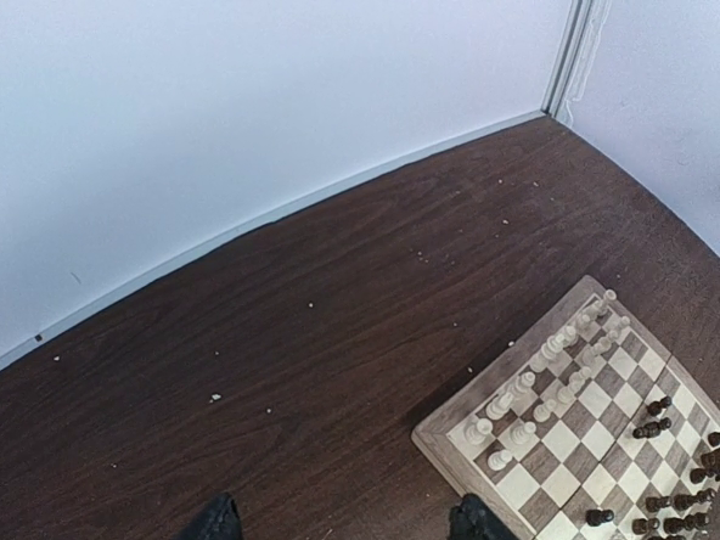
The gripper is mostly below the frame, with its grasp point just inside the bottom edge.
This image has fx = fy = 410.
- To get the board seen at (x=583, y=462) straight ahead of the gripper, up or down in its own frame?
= down
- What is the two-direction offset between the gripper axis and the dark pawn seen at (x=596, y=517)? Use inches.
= right: 8.6, down: 7.6
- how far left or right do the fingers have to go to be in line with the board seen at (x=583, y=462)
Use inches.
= right: 8.5
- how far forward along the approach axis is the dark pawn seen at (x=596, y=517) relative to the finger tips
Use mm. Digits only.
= 113
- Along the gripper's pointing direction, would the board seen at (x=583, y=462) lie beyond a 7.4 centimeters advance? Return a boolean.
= true
